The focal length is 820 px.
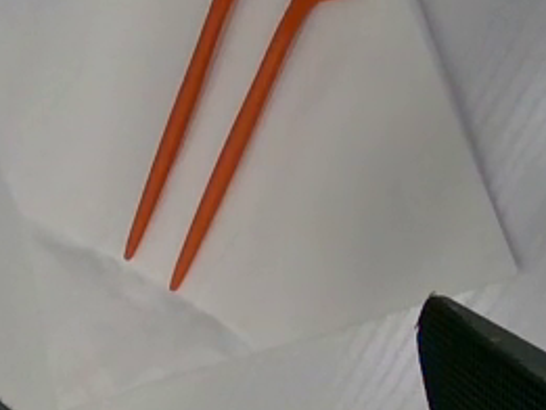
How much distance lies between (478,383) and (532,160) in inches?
7.45

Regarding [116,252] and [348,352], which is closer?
[348,352]

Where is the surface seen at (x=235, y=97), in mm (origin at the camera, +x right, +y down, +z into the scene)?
(-16, -44, 334)

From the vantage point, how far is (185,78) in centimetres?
33.6

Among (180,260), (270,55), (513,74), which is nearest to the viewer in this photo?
(513,74)

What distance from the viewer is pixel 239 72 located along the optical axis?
0.33 meters

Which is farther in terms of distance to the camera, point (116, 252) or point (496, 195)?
point (116, 252)

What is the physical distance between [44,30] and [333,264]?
168mm

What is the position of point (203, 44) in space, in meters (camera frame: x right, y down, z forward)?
(-0.028, -0.064, 0.331)

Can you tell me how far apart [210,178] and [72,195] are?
72mm

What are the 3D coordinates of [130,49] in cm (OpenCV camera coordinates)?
(-6.2, -6.7, 34.9)

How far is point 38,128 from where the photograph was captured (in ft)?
1.22

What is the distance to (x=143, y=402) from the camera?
36.4 cm

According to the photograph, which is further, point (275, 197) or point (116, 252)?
point (116, 252)

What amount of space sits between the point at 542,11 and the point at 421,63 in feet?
0.14

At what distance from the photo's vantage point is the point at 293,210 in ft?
1.08

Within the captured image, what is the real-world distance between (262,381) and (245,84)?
12.3 cm

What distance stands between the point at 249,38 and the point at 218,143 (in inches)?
1.73

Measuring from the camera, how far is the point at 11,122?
0.38m

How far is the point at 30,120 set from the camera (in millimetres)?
372

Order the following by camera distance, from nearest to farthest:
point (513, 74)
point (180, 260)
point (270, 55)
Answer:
1. point (513, 74)
2. point (270, 55)
3. point (180, 260)

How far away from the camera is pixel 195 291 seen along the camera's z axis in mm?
349

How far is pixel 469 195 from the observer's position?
0.999ft
